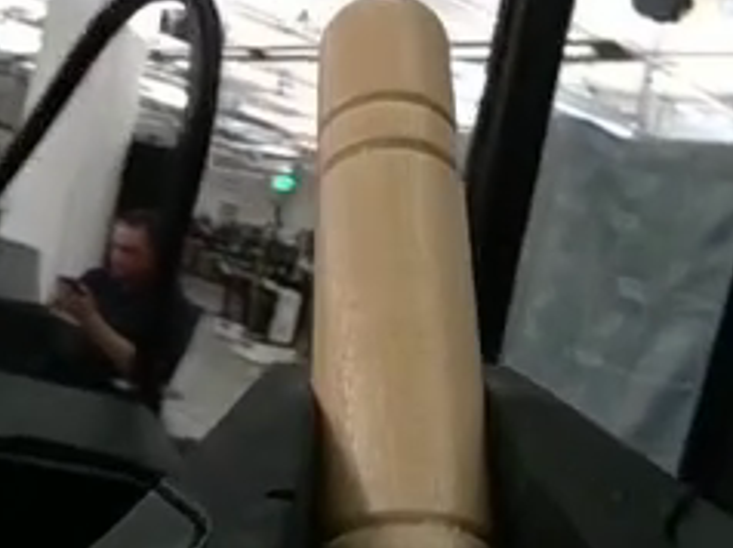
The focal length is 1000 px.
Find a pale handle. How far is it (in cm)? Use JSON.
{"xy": [392, 429], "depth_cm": 9.1}
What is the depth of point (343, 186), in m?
0.110
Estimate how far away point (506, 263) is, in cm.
53.1
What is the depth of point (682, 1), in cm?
381.2
